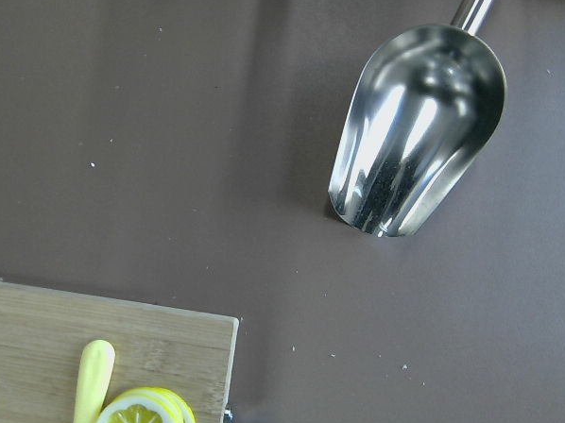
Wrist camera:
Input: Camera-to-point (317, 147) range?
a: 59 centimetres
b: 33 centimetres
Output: b: 33 centimetres
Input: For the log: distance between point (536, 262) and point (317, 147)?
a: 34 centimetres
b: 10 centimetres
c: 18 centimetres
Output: c: 18 centimetres
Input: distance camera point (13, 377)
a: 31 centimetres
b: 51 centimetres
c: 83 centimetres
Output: a: 31 centimetres
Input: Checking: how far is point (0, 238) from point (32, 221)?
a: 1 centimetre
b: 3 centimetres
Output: b: 3 centimetres
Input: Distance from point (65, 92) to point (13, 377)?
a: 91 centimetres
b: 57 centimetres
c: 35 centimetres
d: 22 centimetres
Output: d: 22 centimetres
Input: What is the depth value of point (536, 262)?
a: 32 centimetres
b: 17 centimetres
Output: a: 32 centimetres
